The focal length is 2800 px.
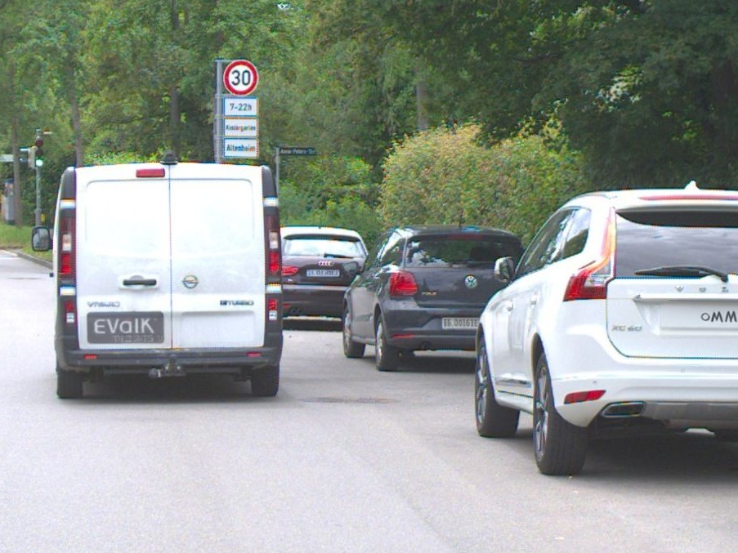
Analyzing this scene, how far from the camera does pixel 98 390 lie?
2252cm

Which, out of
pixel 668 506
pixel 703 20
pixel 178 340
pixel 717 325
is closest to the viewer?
pixel 668 506

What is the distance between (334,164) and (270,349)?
56.5 m

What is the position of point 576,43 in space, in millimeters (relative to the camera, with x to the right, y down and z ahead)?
(2443, -2731, 33152)

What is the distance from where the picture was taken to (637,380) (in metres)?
15.7

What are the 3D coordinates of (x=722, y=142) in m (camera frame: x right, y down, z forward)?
(4.16, -1.57, 33.20)

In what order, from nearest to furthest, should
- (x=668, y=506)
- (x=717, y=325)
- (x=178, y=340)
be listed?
(x=668, y=506) < (x=717, y=325) < (x=178, y=340)

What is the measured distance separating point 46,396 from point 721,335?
28.5 feet

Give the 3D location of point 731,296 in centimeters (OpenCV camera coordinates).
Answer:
(202, 11, 1568)

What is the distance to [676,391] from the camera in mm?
15624

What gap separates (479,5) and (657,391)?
557 inches

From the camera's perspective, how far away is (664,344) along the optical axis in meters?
15.7

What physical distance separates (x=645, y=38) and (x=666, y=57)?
0.28 m

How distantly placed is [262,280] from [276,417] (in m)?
1.54

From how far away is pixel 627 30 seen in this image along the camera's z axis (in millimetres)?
28248

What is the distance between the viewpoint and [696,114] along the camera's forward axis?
103 feet

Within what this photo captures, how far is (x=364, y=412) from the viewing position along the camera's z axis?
2120 centimetres

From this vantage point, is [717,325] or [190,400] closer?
[717,325]

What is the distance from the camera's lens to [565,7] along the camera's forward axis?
33.2m

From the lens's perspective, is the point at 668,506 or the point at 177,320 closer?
the point at 668,506

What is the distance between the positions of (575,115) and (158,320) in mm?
12016

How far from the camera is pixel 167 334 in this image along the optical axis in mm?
21866

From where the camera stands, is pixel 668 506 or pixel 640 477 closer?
pixel 668 506
